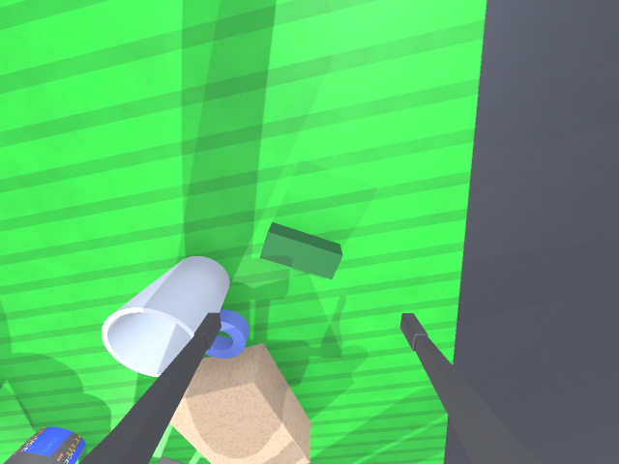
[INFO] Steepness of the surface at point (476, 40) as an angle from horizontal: 0°
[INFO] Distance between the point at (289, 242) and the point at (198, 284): 9 centimeters
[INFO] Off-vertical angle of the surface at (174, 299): 5°
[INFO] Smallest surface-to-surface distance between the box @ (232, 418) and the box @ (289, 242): 14 centimeters
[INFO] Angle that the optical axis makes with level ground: 67°
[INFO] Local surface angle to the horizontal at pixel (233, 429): 0°
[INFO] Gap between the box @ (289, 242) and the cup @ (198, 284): 5 centimeters
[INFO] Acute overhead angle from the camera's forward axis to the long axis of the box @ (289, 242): 72°
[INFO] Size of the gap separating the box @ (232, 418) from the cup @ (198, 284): 8 centimeters
